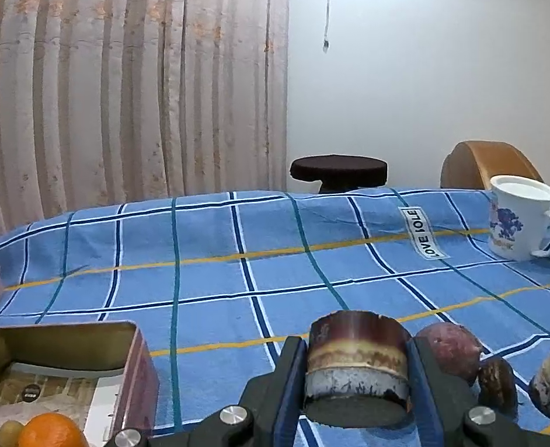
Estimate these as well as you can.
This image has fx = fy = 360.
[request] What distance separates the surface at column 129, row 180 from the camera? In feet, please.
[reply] 4.6 ft, roughly.
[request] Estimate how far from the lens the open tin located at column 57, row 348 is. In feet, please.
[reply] The depth is 0.8 ft.
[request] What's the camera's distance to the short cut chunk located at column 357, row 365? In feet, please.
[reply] 0.3 ft from the camera.
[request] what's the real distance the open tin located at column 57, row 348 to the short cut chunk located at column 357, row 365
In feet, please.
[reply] Roughly 0.8 ft.
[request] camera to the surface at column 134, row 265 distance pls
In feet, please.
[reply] I'd estimate 1.3 ft.
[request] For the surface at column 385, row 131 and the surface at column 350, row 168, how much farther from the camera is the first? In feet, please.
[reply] I'd say 1.2 ft.
